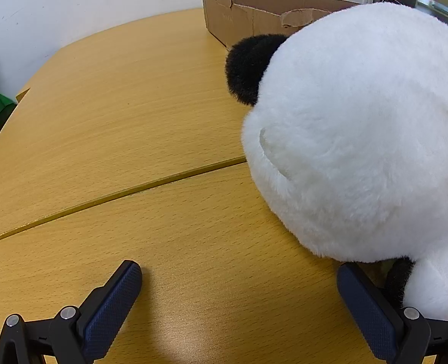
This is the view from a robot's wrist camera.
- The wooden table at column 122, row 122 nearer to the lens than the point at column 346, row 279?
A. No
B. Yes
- A
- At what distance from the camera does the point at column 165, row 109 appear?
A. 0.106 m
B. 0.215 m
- B
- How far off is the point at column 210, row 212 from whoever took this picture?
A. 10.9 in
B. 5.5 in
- B
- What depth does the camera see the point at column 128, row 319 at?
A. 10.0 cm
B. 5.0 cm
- A
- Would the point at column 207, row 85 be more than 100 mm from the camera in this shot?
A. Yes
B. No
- A
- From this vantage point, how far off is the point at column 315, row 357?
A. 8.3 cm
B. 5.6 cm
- A
